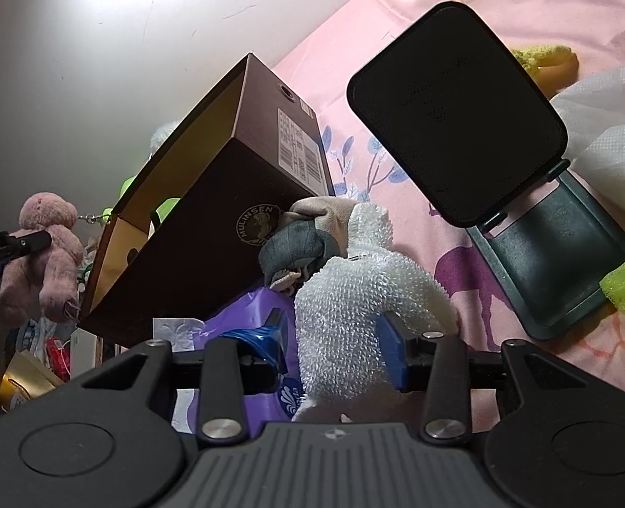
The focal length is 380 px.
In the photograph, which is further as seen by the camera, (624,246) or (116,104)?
(116,104)

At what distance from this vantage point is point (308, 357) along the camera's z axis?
15.6 centimetres

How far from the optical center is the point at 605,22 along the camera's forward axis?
0.185 meters

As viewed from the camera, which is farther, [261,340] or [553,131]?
[553,131]

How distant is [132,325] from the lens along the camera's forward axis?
0.386 metres

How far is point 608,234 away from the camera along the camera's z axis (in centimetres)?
14.8

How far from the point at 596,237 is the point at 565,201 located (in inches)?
1.17

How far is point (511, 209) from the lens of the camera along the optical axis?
202mm

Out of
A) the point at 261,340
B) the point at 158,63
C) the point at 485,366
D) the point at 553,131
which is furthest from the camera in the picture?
the point at 158,63

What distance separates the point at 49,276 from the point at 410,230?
0.345m

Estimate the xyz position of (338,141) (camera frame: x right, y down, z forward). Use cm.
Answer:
(2.5, -11.4, 37.6)

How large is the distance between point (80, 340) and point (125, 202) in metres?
0.436

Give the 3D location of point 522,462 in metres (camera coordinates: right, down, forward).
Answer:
(0.031, 0.033, 0.045)

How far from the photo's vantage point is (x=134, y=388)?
6.8 centimetres

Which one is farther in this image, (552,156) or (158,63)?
(158,63)

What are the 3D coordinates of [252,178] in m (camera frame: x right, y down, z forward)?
(-0.045, -0.055, 0.275)

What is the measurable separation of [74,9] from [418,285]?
75.5cm

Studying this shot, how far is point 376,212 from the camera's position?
203mm

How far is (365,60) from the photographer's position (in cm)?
42.1

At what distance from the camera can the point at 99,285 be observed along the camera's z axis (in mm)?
450

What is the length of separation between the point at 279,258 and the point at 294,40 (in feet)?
1.738

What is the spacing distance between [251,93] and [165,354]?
0.943 feet

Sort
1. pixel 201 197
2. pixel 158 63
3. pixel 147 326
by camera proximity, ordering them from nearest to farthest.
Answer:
1. pixel 201 197
2. pixel 147 326
3. pixel 158 63
